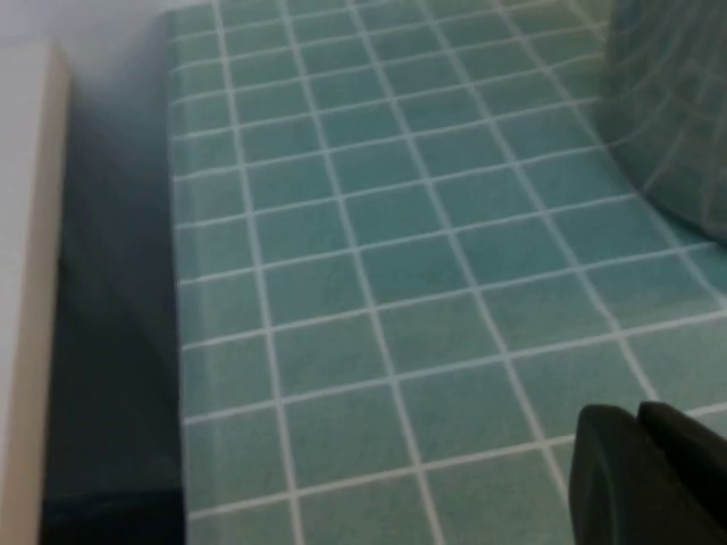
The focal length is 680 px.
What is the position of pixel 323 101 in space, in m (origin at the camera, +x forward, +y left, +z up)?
(0.456, 0.024, 0.119)

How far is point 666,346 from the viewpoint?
29.5cm

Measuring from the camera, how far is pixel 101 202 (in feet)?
2.170

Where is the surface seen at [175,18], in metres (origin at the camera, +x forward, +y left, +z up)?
(0.555, 0.147, 0.211)

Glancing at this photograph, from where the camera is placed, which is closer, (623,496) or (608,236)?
(623,496)

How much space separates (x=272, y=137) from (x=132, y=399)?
52.6cm

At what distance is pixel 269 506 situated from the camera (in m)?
0.264

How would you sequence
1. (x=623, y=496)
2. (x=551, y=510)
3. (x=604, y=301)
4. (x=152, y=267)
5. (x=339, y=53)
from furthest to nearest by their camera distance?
1. (x=152, y=267)
2. (x=339, y=53)
3. (x=604, y=301)
4. (x=551, y=510)
5. (x=623, y=496)

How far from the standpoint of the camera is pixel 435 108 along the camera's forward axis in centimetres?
43.6

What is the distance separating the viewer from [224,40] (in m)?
0.527

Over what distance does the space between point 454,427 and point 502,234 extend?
0.116m

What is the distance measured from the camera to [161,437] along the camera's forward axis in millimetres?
913

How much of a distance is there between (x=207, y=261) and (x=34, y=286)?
0.101 metres

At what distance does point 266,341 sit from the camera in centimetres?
32.0

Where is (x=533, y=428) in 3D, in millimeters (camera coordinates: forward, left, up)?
(276, -70, -59)

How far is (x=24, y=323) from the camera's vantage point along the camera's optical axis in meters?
0.357

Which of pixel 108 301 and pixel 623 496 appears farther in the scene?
pixel 108 301

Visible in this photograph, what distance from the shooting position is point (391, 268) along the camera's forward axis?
13.53 inches

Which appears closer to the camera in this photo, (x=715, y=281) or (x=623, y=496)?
(x=623, y=496)

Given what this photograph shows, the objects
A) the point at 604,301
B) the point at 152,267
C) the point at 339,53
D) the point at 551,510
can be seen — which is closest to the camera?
the point at 551,510

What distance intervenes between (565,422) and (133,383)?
66.2cm

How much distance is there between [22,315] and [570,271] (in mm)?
278

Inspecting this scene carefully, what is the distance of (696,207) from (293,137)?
0.764 feet
